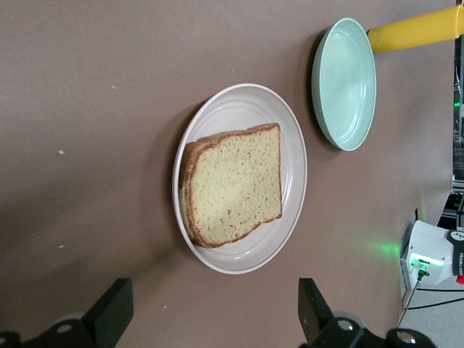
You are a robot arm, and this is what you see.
Which way does the blue plate located at (344, 83) travel if it's shoved inward, toward the photo's middle, left or right?
1) left 2) right
=> 1
To tow the blue plate located at (344, 83) closer to the centre of the photo, which side of it should the rope be tied to, right or left?
1) left 2) right
=> 1
